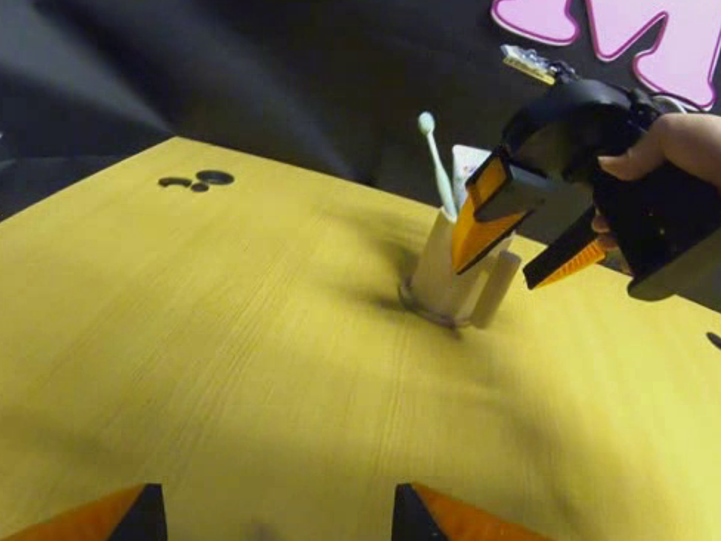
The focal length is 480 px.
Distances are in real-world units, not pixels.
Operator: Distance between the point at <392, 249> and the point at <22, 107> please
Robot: 59.8 cm.
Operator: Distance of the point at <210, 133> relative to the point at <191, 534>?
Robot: 67.2 cm.
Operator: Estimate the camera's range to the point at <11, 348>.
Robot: 27.5 cm.
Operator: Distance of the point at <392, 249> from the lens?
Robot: 59.1 cm.
